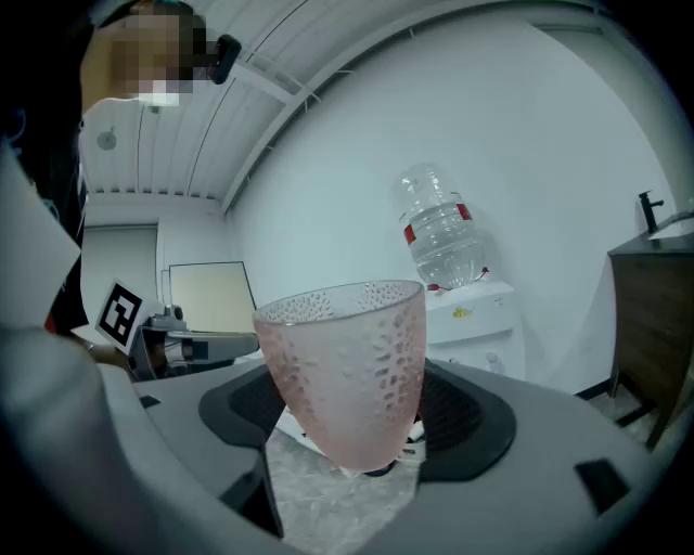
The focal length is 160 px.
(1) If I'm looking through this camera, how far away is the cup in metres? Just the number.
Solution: 0.054
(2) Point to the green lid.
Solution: Not found.
